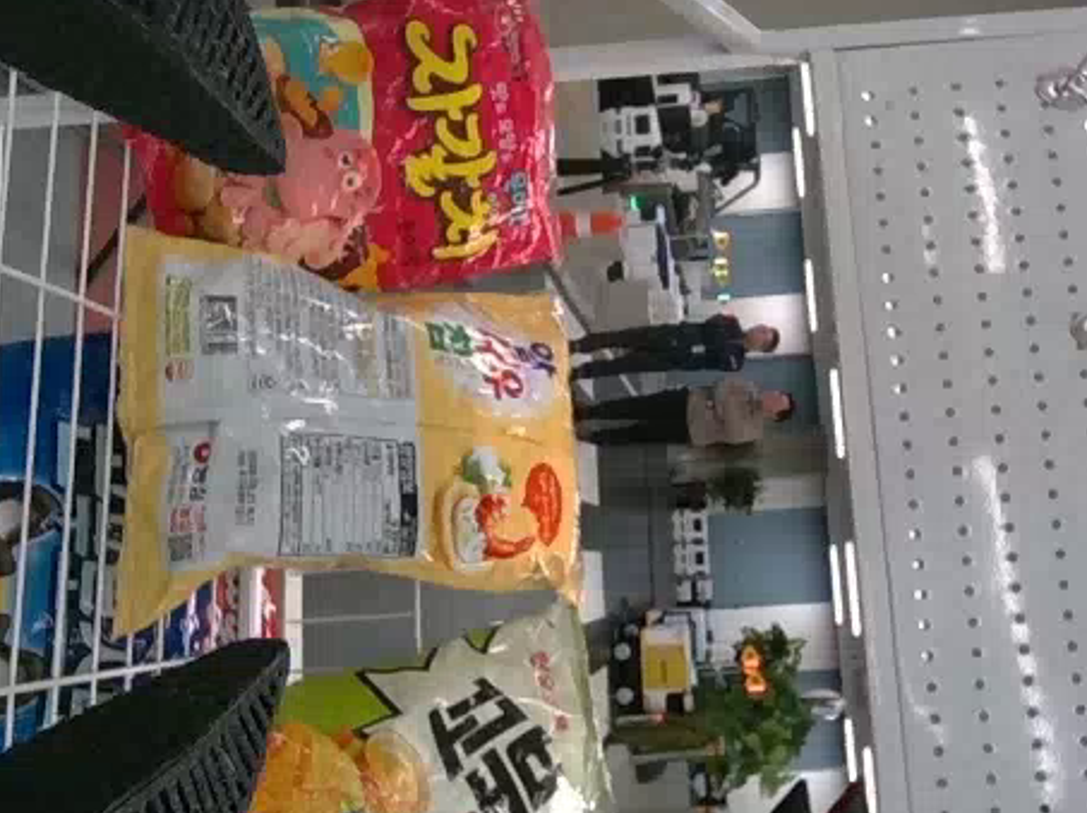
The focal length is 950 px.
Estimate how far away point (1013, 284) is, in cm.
52.6
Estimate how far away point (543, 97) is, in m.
0.554
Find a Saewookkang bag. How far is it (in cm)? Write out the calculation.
Location: (310, 425)
Edge pixels: (123, 430), (571, 435)
Size in the image = √((571 − 123)² + (435 − 430)²) = 448 px
Physical size ≈ 22.1 cm
Depth = focal length × physical size / size in the image = 950 × 22.1 / 448 = 46.9 cm
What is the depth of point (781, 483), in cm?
802.8
